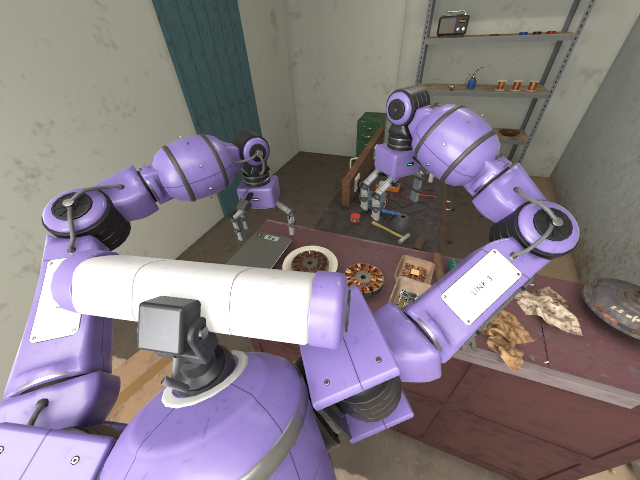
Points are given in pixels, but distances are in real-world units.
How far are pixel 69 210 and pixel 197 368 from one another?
34.6 centimetres

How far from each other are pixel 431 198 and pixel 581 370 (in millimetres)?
1080

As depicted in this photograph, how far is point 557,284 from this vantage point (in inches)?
32.52

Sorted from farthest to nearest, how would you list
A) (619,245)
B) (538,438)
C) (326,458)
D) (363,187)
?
1. (619,245)
2. (538,438)
3. (363,187)
4. (326,458)

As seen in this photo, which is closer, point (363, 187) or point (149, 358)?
point (363, 187)

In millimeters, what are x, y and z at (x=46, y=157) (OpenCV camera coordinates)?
(-1441, -435, 1382)

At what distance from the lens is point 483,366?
2.383 ft

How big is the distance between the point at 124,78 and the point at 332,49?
2.380m

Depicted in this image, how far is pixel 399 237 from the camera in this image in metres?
1.277

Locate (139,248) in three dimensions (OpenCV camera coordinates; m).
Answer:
(-1.353, 0.064, 1.967)

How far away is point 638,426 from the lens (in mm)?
658

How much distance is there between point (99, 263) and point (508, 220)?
1.899 ft

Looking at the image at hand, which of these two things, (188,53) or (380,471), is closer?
(380,471)

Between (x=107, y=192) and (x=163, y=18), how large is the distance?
6.608 ft

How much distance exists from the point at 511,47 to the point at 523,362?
321.3 cm

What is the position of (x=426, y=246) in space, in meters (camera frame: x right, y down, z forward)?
(0.499, 0.030, 1.229)

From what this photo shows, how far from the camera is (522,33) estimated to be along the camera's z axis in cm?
224.1

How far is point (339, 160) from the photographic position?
12.356 ft

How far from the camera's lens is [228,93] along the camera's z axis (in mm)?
2418

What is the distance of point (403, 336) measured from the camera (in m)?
0.365

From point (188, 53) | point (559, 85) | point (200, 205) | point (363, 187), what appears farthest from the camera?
point (559, 85)

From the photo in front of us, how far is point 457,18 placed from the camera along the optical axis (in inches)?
94.53

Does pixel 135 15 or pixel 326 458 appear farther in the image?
pixel 135 15
